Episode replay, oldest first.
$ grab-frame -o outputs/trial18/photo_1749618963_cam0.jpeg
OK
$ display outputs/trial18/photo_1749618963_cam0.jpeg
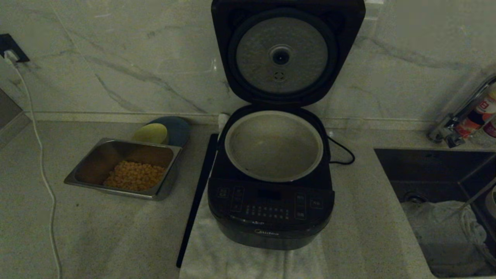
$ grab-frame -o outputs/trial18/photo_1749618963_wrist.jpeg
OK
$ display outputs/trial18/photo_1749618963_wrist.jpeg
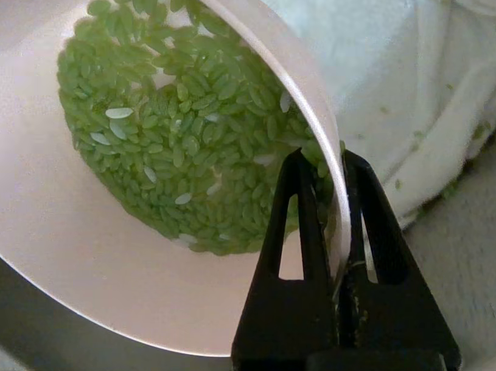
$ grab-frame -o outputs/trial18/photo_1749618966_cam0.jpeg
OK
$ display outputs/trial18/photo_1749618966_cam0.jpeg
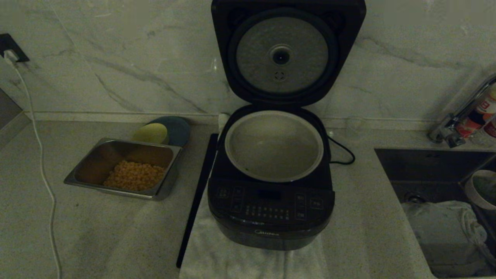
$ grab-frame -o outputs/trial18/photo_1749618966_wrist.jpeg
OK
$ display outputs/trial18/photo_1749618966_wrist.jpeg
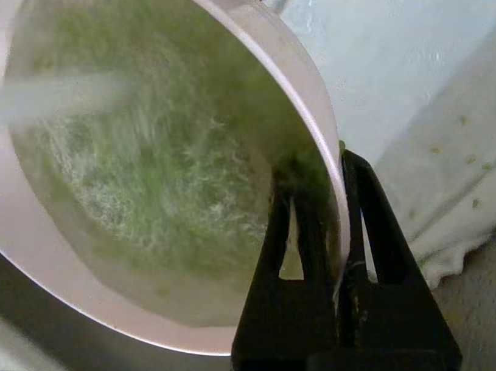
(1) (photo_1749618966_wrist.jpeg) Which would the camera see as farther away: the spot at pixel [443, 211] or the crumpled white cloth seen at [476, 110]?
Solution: The spot at pixel [443, 211] is further.
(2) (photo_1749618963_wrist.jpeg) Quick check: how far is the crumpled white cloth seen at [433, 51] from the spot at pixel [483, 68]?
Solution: Around 40 millimeters, point to point.
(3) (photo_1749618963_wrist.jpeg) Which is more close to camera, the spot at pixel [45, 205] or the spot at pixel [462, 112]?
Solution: The spot at pixel [45, 205], it seems.
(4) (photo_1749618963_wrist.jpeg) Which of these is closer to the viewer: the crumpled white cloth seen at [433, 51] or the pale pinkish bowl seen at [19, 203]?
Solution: The pale pinkish bowl.
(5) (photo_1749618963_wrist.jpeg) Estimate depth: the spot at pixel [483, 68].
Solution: Around 274 millimeters.
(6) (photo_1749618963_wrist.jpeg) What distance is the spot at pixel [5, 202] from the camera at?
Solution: 173 millimeters from the camera.
